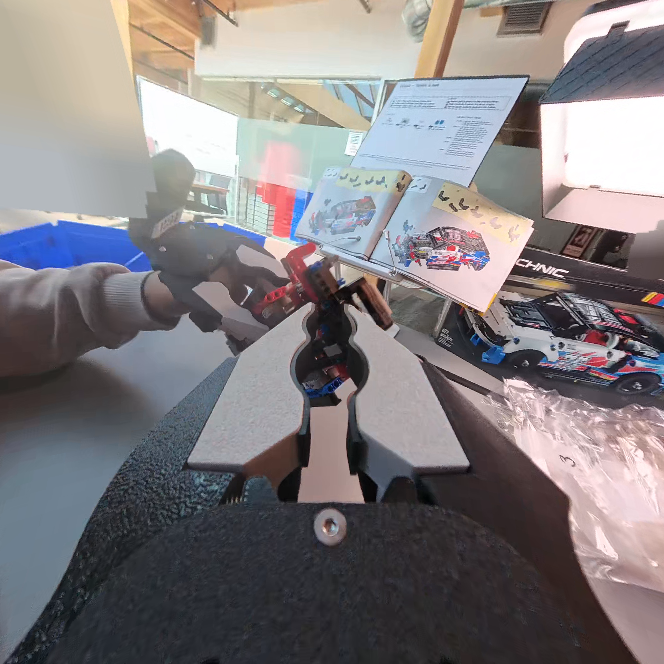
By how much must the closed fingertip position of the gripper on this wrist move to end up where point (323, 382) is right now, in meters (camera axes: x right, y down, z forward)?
(-0.008, 0.061, 0.103)

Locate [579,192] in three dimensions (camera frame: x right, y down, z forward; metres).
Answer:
(0.440, -0.248, 0.496)

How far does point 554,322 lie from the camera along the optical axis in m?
0.500

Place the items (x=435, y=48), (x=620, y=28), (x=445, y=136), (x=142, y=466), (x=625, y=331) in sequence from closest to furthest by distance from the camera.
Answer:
(x=142, y=466) < (x=620, y=28) < (x=625, y=331) < (x=445, y=136) < (x=435, y=48)

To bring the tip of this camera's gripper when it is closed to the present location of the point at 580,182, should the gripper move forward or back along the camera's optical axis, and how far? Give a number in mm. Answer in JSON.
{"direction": "forward", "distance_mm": 338}

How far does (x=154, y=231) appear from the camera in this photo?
252mm

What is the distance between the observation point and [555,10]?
2.603 m

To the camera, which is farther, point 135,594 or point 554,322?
point 554,322

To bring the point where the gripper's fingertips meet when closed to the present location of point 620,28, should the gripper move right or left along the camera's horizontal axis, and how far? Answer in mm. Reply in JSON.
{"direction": "right", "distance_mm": 304}

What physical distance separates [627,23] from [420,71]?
2613 millimetres

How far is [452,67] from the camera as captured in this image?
122.41 inches

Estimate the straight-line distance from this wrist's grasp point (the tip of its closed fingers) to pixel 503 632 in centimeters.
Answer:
12.9

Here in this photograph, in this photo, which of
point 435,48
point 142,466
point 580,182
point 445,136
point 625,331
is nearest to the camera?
point 142,466

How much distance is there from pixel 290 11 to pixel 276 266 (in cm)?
572.6

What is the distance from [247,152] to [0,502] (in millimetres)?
5893

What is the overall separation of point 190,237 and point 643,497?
20.82 inches

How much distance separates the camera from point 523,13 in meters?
2.679

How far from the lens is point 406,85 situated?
0.652 meters

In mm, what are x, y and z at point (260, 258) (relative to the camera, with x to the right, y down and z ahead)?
(-77, -79, 302)

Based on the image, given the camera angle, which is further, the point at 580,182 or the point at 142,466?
the point at 580,182

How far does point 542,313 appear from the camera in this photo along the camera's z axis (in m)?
0.512

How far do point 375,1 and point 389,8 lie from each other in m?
0.233

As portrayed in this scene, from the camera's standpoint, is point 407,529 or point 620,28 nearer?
point 407,529

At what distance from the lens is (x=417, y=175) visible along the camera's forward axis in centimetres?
57.5

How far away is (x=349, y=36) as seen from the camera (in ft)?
11.804

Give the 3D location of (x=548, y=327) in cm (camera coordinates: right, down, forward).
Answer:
(39.4, -0.8, 50.7)

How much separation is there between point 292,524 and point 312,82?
18.432ft
